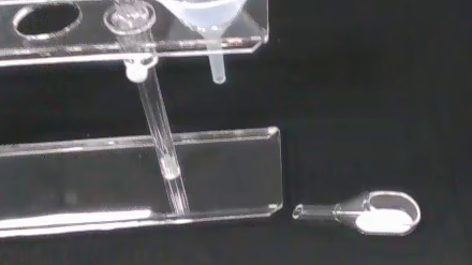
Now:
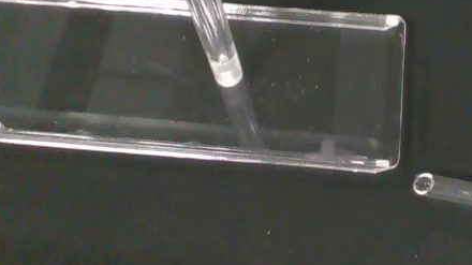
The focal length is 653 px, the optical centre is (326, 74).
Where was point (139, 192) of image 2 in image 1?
[116, 249]
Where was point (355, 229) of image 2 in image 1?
[259, 247]
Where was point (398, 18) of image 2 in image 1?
[275, 129]
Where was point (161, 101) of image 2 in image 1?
[125, 196]
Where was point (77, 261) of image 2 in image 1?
out of view
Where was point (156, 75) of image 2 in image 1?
[120, 182]
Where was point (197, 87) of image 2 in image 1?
[149, 184]
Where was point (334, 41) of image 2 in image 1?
[234, 147]
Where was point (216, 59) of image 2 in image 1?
[161, 157]
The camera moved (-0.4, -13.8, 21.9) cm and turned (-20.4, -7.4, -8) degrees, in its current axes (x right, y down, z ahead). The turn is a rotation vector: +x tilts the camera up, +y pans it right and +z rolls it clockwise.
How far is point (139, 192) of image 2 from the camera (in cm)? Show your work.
In image 1: (116, 249)
Lens distortion: small
With the camera's turn undone = (116, 249) rotated by (20.4, 7.4, 8) degrees = (205, -12)
Shift in y = -12 - 192 = -204 px
Pixels from centre = -12 - 74 = -86 px
Depth = (focal length * move down - pixels from centre * move ahead) / shift = (653 * (-13.8) - (-86) * 21.9) / (-204) = (-9011.4 - (-1883.4)) / (-204) = -7128 / (-204) = 34.9 cm
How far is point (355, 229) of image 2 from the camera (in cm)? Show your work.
In image 1: (259, 247)
Lens distortion: small
With the camera's turn undone = (259, 247) rotated by (20.4, 7.4, 8) degrees = (338, 6)
Shift in y = 6 - 229 = -223 px
Pixels from centre = 6 - 74 = -68 px
Depth = (focal length * move down - pixels from centre * move ahead) / shift = (653 * (-13.8) - (-68) * 21.9) / (-223) = (-9011.4 - (-1489.2)) / (-223) = -7522.2 / (-223) = 33.7 cm
